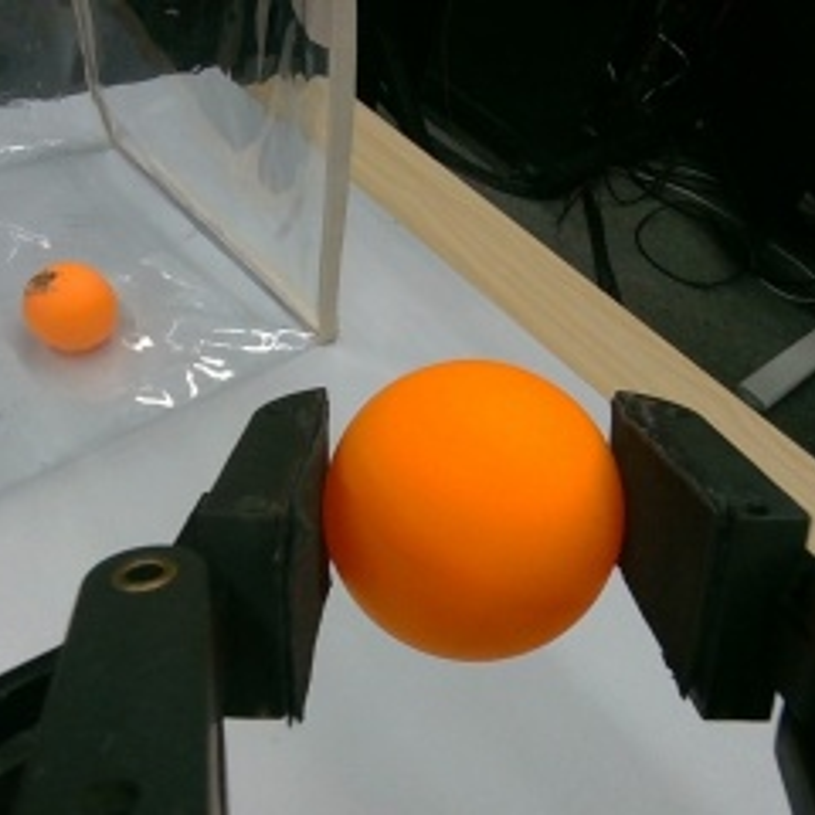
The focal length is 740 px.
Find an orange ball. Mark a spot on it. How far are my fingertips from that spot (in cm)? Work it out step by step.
Where the fingertips would meet: at (468, 449), depth ~ 11.2 cm
Orange ball: at (69, 297), depth ~ 32.2 cm
Forward = object depth - fingertip depth = 32.2 - 11.2 = 21.0 cm
Right of the fingertips ~ -15.8 cm
Down from the fingertips ~ -5.4 cm
Total distance = sqrt(forward**2 + right**2 + down**2) = sqrt(21.0**2 + (-15.8)**2 + (-5.4)**2) = 26.8 cm
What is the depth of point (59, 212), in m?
0.404
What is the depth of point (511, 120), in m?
1.649
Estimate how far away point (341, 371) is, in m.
0.371
